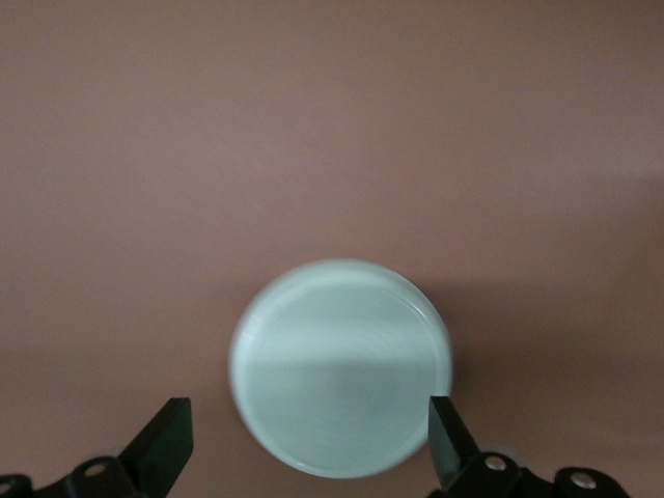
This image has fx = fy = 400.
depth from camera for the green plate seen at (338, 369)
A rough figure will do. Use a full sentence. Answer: From the viewpoint of this photo, the green plate seen at (338, 369) is 0.30 m away.
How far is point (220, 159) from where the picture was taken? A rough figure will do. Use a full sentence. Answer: The depth at point (220, 159) is 0.31 m.
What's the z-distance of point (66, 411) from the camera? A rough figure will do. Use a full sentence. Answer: From the look of it, point (66, 411) is 0.33 m from the camera.
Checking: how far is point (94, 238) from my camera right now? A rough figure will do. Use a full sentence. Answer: Point (94, 238) sits 0.32 m from the camera.
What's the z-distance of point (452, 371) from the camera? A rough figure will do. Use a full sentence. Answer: From where the picture was taken, point (452, 371) is about 0.34 m away.
